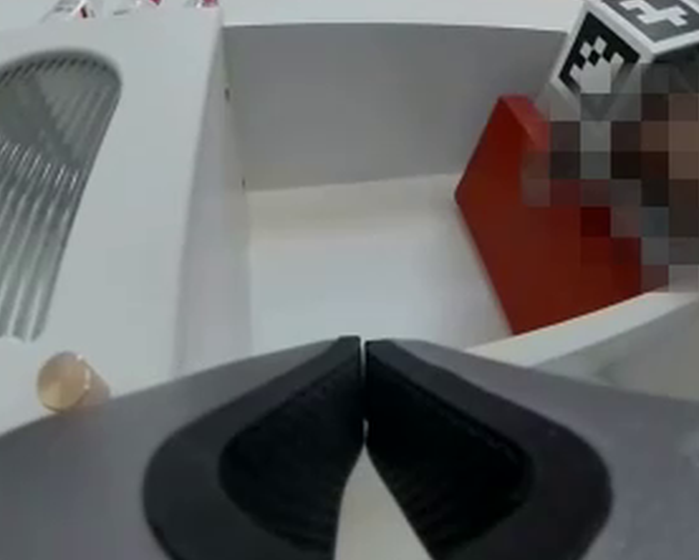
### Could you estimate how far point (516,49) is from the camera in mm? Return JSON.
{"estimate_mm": 357}

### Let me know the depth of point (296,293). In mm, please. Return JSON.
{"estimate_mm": 450}

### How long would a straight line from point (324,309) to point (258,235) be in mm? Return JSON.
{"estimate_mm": 126}

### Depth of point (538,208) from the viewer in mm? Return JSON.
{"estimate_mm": 341}

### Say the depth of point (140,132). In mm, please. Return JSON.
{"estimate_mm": 199}

